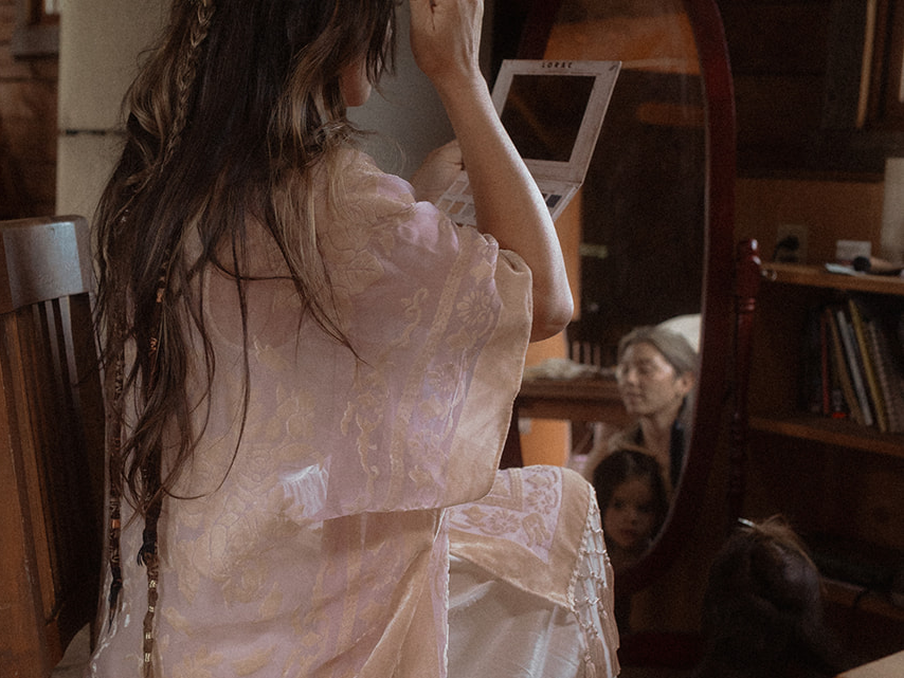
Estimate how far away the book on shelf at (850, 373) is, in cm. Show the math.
Opposite edges: (833, 308), (859, 423)
Physical size ≈ 23.2 cm
Size in the image = √((859 - 833)² + (423 - 308)²) = 118 px
Focal length ≈ 1360 px
Distance = focal length × physical size / size in the image = 1360 × 23.2 / 118 = 267.4 cm
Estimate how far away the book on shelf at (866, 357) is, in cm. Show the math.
Opposite edges: (851, 299), (886, 431)
Physical size ≈ 26.2 cm
Size in the image = √((886 - 851)² + (431 - 299)²) = 137 px
Distance = focal length × physical size / size in the image = 1360 × 26.2 / 137 = 260.1 cm
